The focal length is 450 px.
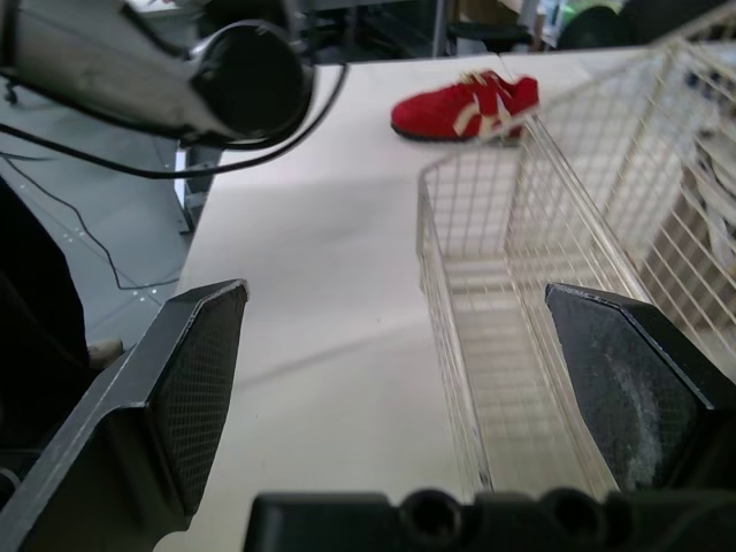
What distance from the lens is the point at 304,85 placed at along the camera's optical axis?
265mm

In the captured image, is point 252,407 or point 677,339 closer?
point 677,339

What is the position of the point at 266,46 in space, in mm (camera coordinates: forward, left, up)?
(248, 57, 128)

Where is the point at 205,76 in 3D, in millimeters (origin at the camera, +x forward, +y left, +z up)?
(247, 91, 111)

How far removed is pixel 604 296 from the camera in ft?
0.273

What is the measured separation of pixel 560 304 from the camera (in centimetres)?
9.6

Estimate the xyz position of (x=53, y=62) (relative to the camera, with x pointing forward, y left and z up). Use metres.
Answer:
(0.221, 0.157, 0.107)

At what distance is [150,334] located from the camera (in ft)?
0.229

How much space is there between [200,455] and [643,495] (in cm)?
6.3

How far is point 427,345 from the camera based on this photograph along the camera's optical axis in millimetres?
310

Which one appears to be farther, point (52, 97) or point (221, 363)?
point (52, 97)

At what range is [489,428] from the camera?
264 millimetres

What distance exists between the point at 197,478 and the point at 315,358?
241 mm

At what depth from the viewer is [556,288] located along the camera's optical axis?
98 millimetres

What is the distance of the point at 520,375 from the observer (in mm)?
287

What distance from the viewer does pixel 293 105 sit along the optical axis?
0.265 m

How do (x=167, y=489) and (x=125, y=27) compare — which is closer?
(x=167, y=489)

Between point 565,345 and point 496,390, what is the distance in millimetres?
200

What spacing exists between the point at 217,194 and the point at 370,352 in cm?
25.7

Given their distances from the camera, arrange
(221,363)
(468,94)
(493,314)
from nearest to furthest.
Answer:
(221,363), (493,314), (468,94)

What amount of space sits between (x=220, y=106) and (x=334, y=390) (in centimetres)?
18.7

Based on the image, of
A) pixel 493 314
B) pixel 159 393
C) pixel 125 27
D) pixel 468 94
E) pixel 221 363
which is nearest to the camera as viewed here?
pixel 159 393

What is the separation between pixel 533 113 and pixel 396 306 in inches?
6.30
